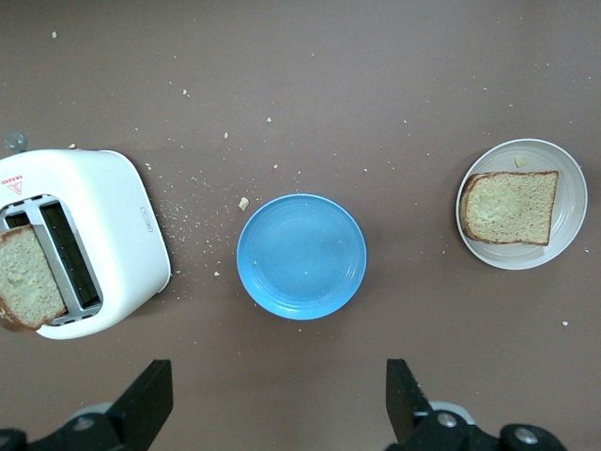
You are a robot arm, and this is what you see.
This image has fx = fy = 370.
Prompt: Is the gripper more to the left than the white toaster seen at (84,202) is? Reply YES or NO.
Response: NO

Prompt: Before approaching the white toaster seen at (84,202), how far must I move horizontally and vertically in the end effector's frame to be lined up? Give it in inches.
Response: left: 9.3 in, then up: 2.8 in

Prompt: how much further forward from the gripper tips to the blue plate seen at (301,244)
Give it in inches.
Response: about 16.0 in

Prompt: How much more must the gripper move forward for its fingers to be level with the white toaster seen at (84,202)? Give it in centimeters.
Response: about 24.9 cm

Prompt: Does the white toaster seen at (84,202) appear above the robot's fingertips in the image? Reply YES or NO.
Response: YES

